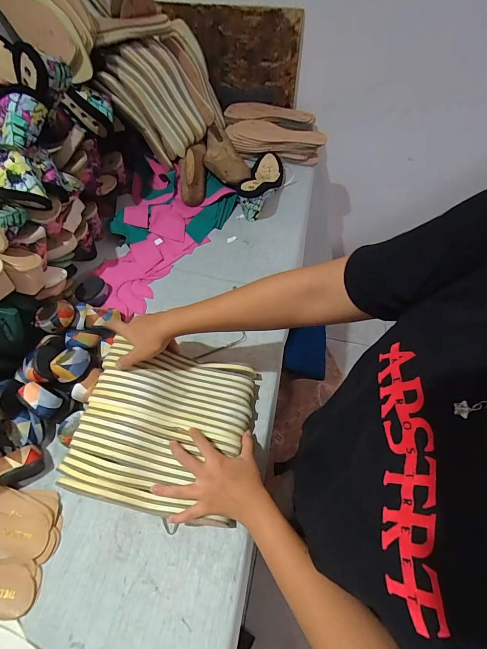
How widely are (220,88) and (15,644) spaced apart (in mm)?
1157

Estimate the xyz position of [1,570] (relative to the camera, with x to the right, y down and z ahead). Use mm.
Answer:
(-342, 347, 452)

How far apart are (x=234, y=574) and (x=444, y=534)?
386 mm

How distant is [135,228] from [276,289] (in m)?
0.480

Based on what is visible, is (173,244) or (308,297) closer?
(308,297)

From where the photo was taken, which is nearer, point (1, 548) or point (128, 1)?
point (1, 548)

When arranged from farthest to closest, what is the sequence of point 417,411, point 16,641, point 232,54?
point 232,54 → point 16,641 → point 417,411

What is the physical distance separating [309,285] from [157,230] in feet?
1.604

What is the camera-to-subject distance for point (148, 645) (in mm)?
412

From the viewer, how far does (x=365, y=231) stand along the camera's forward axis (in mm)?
1241

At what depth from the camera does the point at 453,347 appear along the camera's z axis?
196 millimetres

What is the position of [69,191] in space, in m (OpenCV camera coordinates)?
(-0.333, -0.255, 0.613)

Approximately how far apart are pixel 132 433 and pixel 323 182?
998 millimetres

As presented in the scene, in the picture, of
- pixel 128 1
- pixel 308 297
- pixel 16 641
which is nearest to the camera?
pixel 308 297

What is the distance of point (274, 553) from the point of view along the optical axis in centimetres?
35.2

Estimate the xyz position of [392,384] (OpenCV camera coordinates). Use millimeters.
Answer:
(103, 41, 221)

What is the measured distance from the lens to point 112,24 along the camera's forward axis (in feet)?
2.202

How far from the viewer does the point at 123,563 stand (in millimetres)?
460

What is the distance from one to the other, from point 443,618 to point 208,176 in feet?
2.834

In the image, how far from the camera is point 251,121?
82.6cm

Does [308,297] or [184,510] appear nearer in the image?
[308,297]

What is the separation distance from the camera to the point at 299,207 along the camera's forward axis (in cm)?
78.0

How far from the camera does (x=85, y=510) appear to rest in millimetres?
490
